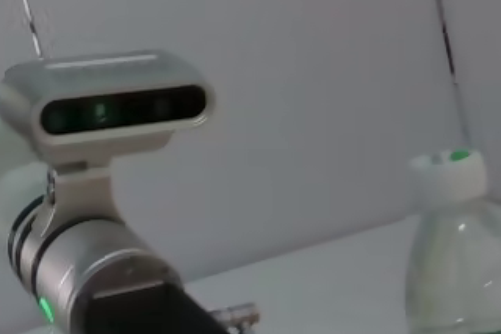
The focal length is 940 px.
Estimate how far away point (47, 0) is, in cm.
84.8
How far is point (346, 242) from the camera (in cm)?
93.7
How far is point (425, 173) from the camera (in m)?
0.408
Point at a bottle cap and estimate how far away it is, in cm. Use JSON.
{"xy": [451, 177], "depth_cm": 40.3}
